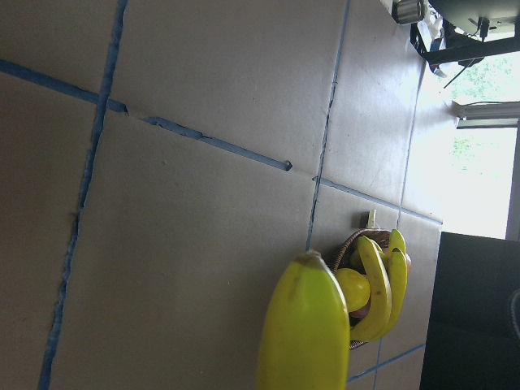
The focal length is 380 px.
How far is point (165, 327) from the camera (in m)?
0.43
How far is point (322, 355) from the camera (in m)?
0.15
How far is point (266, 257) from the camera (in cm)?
56.5
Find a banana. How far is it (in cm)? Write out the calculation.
Location: (370, 327)
Endpoints: (369, 340), (376, 247)
Apparent span = sqrt((376 - 369)**2 + (340 - 247)**2) = 93 px
Actual span ~ 16.4 cm
Depth = focal length * actual span / apparent span = 380 * 16.4 / 93 = 67.0 cm
